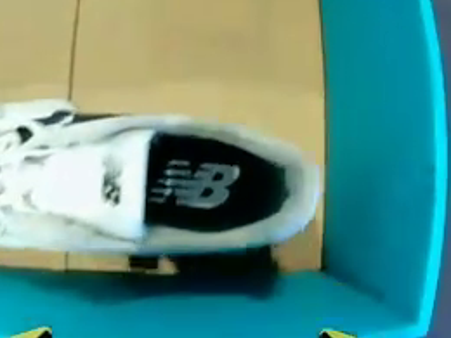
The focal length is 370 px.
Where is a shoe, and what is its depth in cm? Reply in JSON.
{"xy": [37, 175], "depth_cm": 18.4}
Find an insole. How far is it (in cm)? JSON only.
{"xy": [207, 184], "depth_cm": 23.5}
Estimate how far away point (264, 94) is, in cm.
28.1
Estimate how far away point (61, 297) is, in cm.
21.1
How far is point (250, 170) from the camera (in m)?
0.235
